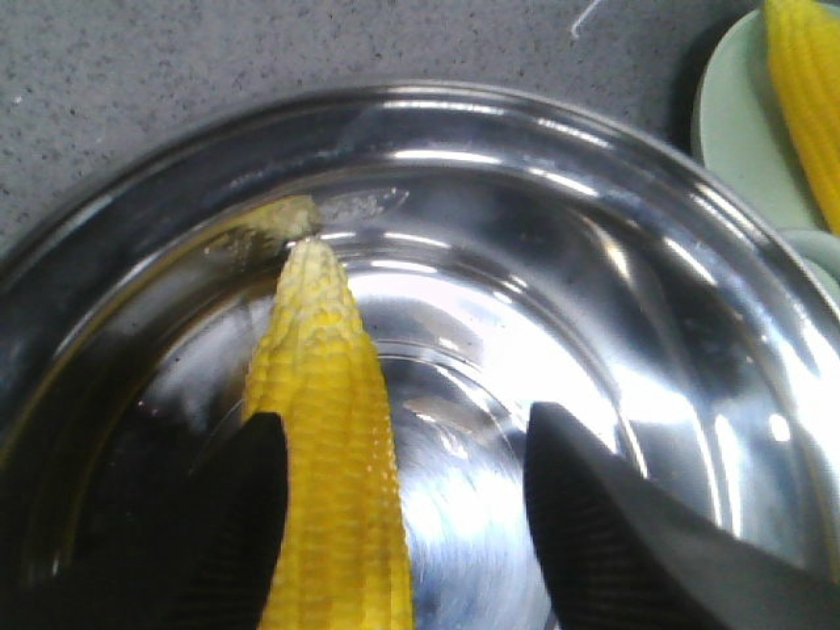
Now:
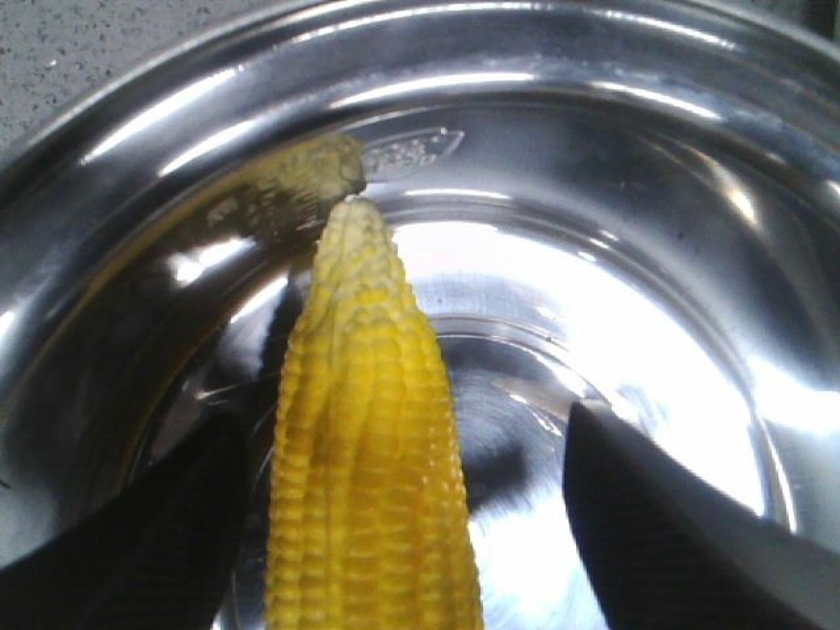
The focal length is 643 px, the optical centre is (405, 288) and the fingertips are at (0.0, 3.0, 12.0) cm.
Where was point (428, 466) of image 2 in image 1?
[372, 458]
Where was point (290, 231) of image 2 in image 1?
[255, 263]
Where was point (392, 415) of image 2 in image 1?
[344, 415]
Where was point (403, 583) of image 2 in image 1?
[350, 551]
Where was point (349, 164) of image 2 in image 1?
[314, 212]
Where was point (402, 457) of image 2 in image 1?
[351, 449]
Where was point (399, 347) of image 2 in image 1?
[350, 360]
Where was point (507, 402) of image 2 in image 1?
[427, 413]
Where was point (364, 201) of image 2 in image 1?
[320, 240]
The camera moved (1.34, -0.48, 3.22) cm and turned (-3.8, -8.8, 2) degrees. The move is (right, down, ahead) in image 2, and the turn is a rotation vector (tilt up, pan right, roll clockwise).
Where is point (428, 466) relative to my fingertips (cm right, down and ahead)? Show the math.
Same point in image 1: (372, 458)
Lens distortion: small
Without the rotation = (372, 458) rotated by (3.8, 8.8, -2) degrees = (476, 413)
Disparity in y = 413 − 466 = -53 px
Pixels from centre = 413 − 288 = 125 px
Depth = (focal length × move down − pixels from centre × move ahead) / disparity = (643 × (-0.48) − 125 × 3.22) / (-53) = (-308.64 − 402.5) / (-53) = -711.14 / (-53) = 13.4 cm
Right of the camera = (x − centre x) × depth / focal length = (428 − 405) × 13.4 / 643 = 0.5 cm
Down from the camera = (y − centre y) × depth / focal length = (466 − 288) × 13.4 / 643 = 3.7 cm
From the fingertips = (right, down, depth) − fingertips = (0.5, 3.7, 13.4) − (0.0, 3.0, 12.0) = (0.5, 0.7, 1.4) cm
If I closed now, would that point be between the fingertips? maybe
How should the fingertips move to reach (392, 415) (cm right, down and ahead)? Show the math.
Same point in image 1: (344, 415)
Lens distortion: small
Without the rotation = (344, 415) rotated by (3.8, 8.8, -2) degrees = (447, 371)
Disparity in x = 447 − 392 = 55 px
Pixels from centre = 447 − 405 = 42 px
Depth = (focal length × move right − pixels from centre × move ahead) / disparity = (643 × 1.34 − 42 × 3.22) / 55 = (861.62 − 135.24) / 55 = 726.38 / 55 = 13.2 cm
Right of the camera = (x − centre x) × depth / focal length = (392 − 405) × 13.2 / 643 = -0.3 cm
Down from the camera = (y − centre y) × depth / focal length = (415 − 288) × 13.2 / 643 = 2.6 cm
From the fingertips = (right, down, depth) − fingertips = (-0.3, 2.6, 13.2) − (0.0, 3.0, 12.0) = (-0.3, -0.4, 1.2) cm
If I closed now, would that point be between the fingertips? maybe
